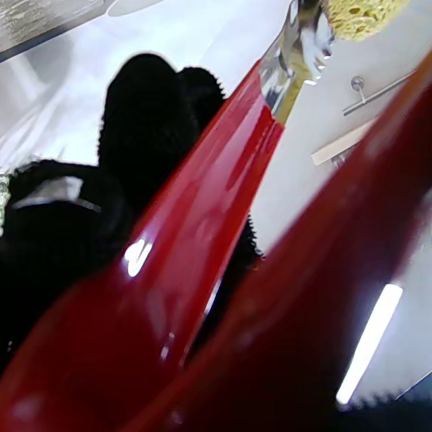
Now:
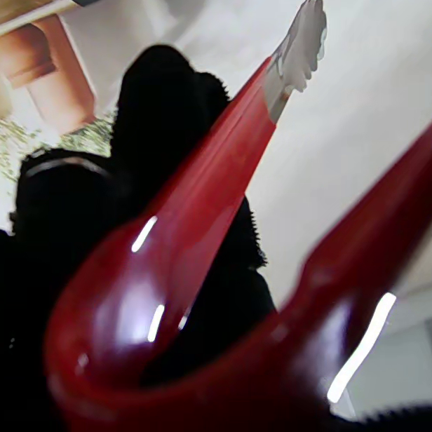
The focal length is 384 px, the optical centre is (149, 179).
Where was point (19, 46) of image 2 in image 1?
out of view
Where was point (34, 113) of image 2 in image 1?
out of view
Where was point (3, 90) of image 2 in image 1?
out of view
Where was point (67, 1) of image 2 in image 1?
out of view
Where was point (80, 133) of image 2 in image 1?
out of view
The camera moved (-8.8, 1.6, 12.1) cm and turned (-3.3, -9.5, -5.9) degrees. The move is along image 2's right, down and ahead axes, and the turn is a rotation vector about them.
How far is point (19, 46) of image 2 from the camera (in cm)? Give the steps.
Match in image 1: out of view, so can't triangulate
Depth by eye: about 54.8 cm
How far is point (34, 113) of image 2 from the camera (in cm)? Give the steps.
Match in image 1: out of view, so can't triangulate
Depth by eye: about 57.4 cm
